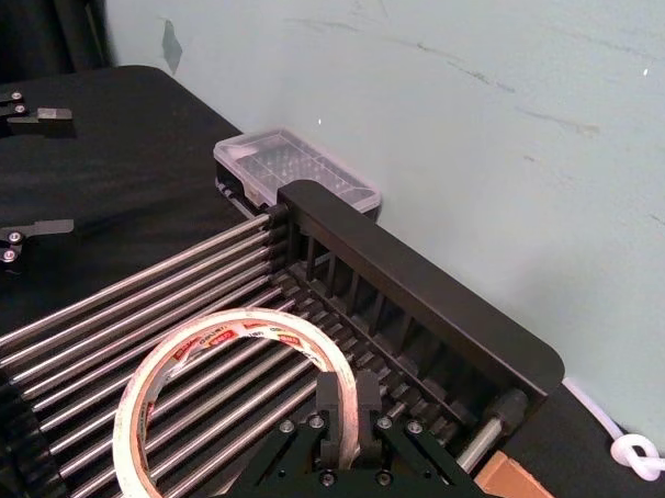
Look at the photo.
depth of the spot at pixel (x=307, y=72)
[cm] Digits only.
41.8
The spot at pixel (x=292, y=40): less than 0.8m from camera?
Yes
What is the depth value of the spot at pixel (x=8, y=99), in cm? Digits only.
25.4
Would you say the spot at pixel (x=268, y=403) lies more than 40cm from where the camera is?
No
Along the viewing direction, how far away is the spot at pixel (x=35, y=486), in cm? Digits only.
22.2
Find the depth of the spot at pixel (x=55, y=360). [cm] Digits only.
24.9
